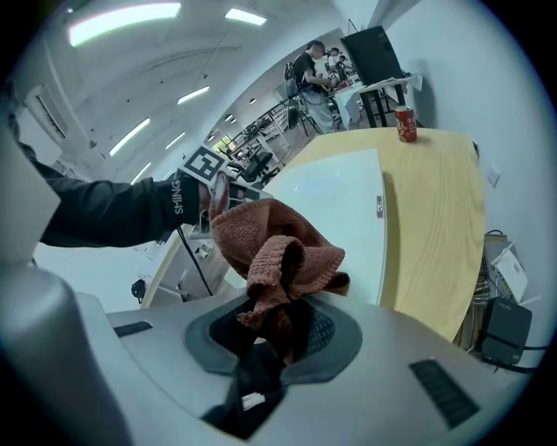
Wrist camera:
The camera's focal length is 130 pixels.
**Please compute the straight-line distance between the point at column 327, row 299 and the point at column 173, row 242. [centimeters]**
132.1 cm

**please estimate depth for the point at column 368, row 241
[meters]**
0.134 m

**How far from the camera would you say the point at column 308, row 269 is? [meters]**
0.091 m

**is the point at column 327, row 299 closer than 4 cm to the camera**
no

